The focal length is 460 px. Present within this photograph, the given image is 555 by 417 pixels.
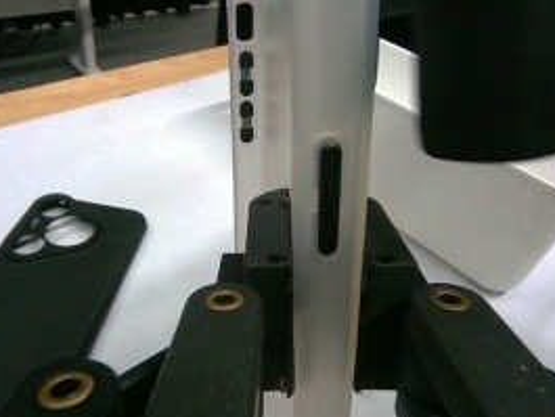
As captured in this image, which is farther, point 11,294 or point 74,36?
point 74,36

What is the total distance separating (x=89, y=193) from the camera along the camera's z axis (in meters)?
0.33

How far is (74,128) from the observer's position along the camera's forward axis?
0.39 meters

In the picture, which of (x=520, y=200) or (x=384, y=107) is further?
(x=384, y=107)

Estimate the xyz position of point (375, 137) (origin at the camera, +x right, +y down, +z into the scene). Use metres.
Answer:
(0.070, -0.051, 0.326)

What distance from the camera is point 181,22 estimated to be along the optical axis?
2451mm

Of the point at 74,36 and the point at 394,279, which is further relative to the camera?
the point at 74,36

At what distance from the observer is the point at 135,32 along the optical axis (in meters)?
2.24

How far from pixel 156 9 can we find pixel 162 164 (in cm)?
228.9

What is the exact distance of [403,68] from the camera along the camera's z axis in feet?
1.29

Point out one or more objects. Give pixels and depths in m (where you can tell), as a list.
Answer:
- frosted phone case [311,120]
- black phone case [5,309]: 0.234 m

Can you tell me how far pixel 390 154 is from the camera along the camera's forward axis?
0.32m

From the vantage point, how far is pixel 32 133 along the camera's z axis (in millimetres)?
379

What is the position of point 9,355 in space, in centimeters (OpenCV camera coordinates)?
(-13.0, 7.1, 21.5)

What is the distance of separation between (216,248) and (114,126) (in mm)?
176

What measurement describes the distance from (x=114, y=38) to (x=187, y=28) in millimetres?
425

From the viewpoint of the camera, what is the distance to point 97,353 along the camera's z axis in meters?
0.23

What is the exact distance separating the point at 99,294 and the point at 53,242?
5.5cm
